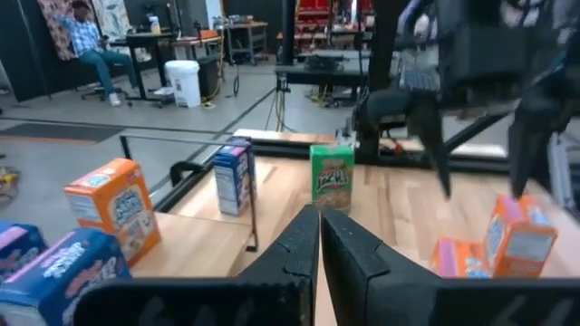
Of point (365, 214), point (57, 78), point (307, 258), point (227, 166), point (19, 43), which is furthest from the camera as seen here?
point (57, 78)

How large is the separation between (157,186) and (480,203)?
219.5cm

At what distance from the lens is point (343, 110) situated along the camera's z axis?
370.7 cm

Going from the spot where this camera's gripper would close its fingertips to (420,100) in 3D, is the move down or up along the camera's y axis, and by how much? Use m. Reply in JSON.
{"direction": "up", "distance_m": 0.079}

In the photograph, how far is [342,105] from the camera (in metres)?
3.963

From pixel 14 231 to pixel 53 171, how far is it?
2891 millimetres

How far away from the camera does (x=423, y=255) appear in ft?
1.461

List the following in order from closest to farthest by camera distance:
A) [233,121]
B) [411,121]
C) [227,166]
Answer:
[411,121] < [227,166] < [233,121]

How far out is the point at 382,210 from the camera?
55.2cm

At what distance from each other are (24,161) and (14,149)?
1.396 ft

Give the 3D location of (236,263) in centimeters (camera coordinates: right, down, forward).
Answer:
(-7.5, 13.1, 39.1)

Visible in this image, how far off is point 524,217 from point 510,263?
56 mm

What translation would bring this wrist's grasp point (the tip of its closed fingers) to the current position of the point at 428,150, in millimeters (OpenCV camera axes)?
(114, -33, 158)

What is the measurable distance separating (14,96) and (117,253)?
540.6 cm

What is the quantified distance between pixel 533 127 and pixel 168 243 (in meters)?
0.438

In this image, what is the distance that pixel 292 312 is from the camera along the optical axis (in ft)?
0.119

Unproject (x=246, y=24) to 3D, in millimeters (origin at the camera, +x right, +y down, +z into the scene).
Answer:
(-841, -2549, 5284)

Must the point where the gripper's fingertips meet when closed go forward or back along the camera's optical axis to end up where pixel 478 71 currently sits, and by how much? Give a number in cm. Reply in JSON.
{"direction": "forward", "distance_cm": 11.1}

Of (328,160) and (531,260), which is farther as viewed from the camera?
(328,160)

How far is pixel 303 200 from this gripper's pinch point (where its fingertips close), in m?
0.478

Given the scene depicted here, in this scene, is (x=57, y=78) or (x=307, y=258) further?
(x=57, y=78)

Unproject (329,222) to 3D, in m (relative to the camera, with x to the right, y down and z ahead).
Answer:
(0.011, 0.017, 0.090)

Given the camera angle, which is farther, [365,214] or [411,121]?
[365,214]

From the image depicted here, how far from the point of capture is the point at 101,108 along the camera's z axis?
4.154 meters

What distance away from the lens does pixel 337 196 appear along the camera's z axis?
20.99 inches

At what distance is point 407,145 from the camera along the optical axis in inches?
30.59

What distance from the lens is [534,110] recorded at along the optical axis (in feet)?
0.764
